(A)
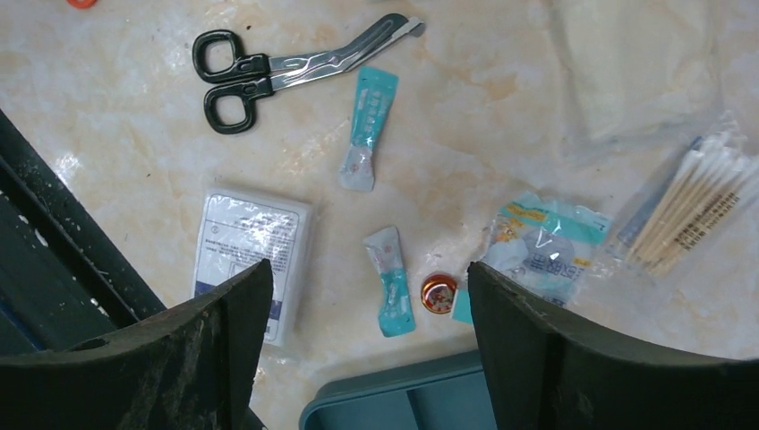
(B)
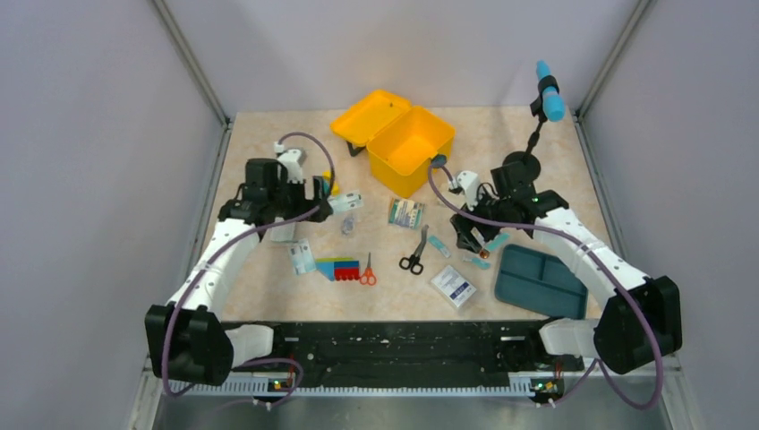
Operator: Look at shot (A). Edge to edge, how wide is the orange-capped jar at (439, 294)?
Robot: roughly 2.2 cm
